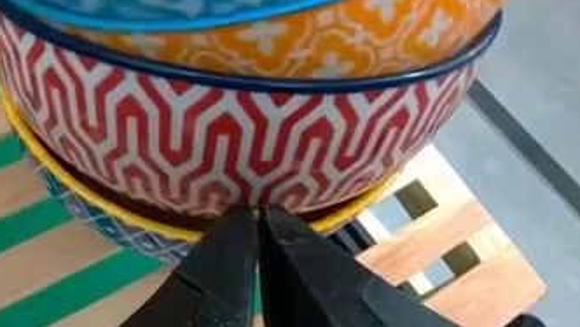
Of the spot at (322, 109) and the spot at (198, 229), the shallower in depth is the spot at (322, 109).
distance from the spot at (282, 160) to the spot at (198, 229) is roughly 3 cm
The distance separating the spot at (67, 285) and the spot at (456, 205) is roughly 14 cm.
In the comparison between the spot at (282, 160) and the spot at (456, 205), the closer to the camera is the spot at (282, 160).
